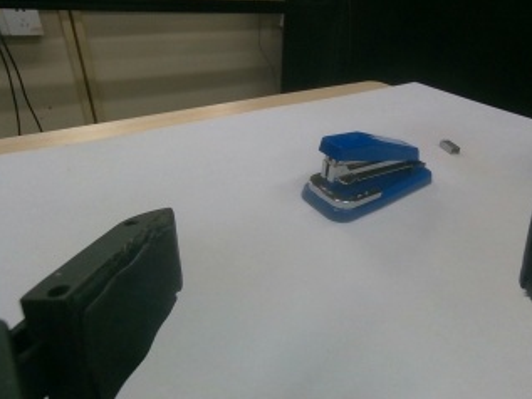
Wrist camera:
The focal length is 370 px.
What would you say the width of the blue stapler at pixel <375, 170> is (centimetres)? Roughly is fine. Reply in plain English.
From the image, the width of the blue stapler at pixel <375, 170> is estimated at 7 centimetres.
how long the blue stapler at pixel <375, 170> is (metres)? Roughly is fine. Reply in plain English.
Lengthwise, the blue stapler at pixel <375, 170> comes in at around 0.11 metres.
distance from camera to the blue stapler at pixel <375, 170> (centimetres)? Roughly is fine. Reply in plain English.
Seen from the camera, the blue stapler at pixel <375, 170> lies at a depth of 32 centimetres.
